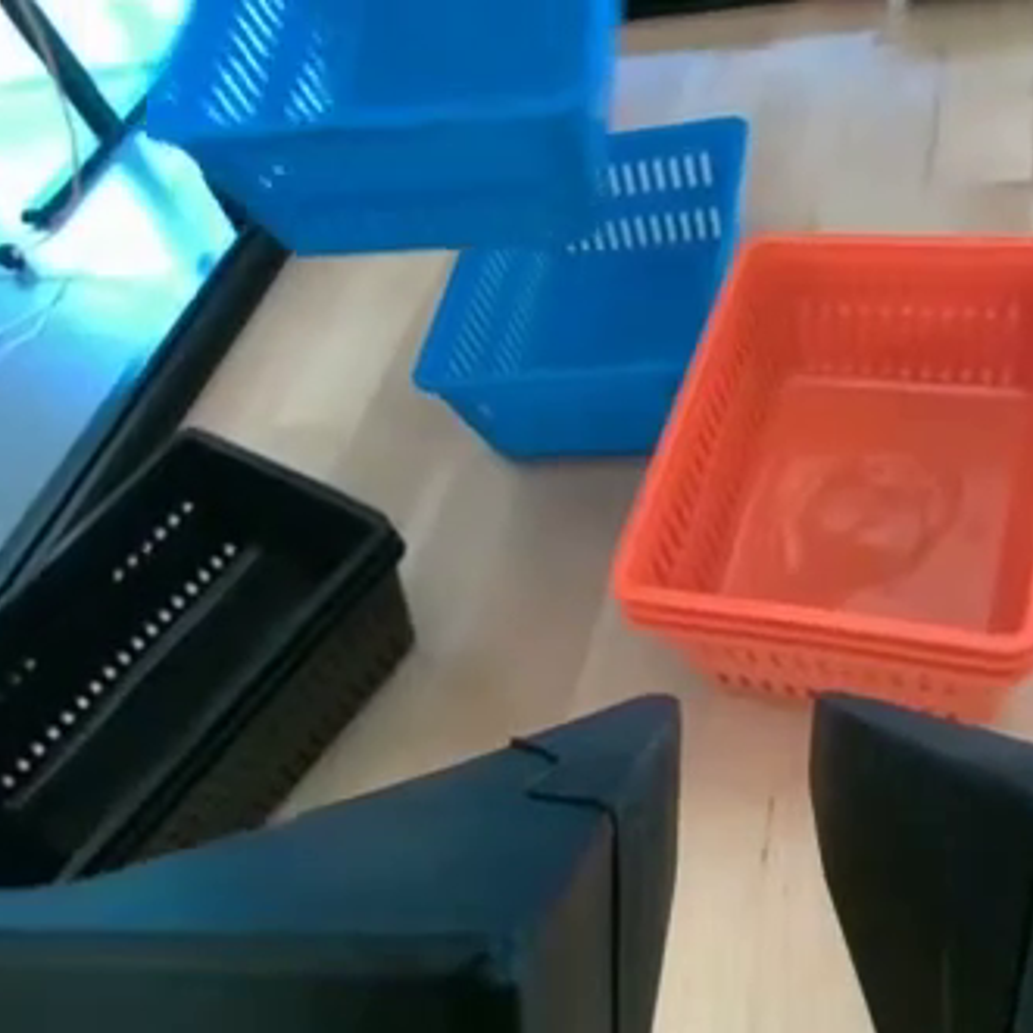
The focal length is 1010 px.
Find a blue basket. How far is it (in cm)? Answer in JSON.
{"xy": [566, 329], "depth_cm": 44.6}
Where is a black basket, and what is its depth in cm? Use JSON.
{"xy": [107, 734], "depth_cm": 35.9}
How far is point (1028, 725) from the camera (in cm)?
30.4
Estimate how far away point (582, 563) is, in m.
0.38
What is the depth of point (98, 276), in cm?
231.6
